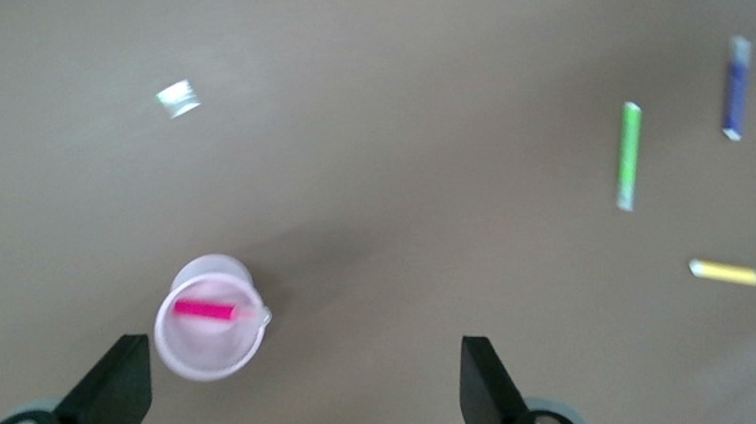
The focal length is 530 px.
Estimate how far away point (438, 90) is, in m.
0.602
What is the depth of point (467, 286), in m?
0.611
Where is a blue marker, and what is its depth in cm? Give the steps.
Position in the image: (740, 46)
Edge pixels: (733, 139), (741, 37)
Apparent span = √((741 - 733)² + (139 - 37)²) = 102 px
Real span ≈ 13.8 cm
Depth = focal length · real span / apparent span = 530 · 13.8 / 102 = 71.7 cm
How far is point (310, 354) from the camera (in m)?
0.568
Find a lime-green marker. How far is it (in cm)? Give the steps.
Position in the image: (631, 120)
Edge pixels: (625, 209), (633, 102)
Apparent span = √((633 - 625)² + (209 - 102)²) = 107 px
Real span ≈ 13.5 cm
Depth = focal length · real span / apparent span = 530 · 13.5 / 107 = 66.9 cm
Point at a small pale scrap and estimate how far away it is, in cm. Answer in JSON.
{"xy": [178, 99], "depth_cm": 53.6}
